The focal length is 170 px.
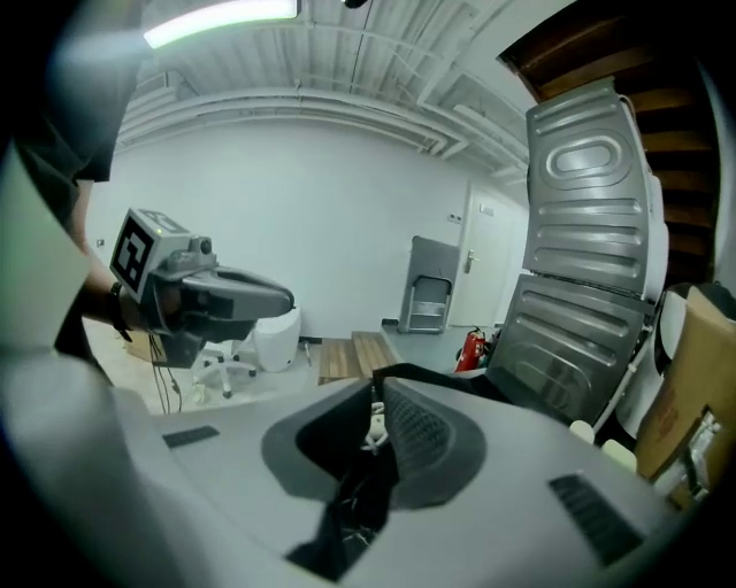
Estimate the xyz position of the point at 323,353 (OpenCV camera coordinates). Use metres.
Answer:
(-0.518, 0.662, 1.760)

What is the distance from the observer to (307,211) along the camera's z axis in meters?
1.670

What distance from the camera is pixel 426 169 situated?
1.833 metres

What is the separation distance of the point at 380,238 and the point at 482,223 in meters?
1.584

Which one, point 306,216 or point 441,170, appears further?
point 441,170

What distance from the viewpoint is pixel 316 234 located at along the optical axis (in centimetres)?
174.4

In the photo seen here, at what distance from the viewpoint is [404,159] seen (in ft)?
5.744

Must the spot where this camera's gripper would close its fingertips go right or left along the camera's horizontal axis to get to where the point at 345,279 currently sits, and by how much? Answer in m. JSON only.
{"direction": "left", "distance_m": 0.290}

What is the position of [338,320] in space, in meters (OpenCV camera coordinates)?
(-0.396, 0.349, 2.009)

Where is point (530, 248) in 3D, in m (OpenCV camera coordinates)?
(0.648, -0.176, 0.551)

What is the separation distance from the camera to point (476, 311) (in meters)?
2.477

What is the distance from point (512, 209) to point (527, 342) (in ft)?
9.439

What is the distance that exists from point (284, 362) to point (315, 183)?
1.858 meters

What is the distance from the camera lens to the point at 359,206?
1776mm

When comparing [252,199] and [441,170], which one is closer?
[252,199]

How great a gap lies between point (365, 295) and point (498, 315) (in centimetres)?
238.4

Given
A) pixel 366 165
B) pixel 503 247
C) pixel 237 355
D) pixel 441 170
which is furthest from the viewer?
pixel 503 247

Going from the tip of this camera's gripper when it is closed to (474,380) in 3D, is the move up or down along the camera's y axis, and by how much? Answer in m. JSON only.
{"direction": "down", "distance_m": 0.158}

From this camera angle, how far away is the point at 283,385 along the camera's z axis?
4.288 feet

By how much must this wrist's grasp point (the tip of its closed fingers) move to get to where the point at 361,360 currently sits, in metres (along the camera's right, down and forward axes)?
(-0.096, 0.626, 1.534)

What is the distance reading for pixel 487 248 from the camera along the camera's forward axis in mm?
2279

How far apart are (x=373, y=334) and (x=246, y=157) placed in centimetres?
255.9

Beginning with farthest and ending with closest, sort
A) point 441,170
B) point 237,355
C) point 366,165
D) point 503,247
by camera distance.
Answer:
point 503,247 > point 441,170 > point 366,165 > point 237,355

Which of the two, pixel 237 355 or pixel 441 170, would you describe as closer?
pixel 237 355

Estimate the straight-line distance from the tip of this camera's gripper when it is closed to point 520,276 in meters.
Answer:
0.814

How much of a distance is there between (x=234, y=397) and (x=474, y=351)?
182.6cm

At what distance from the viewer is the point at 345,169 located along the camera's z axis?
164.9cm
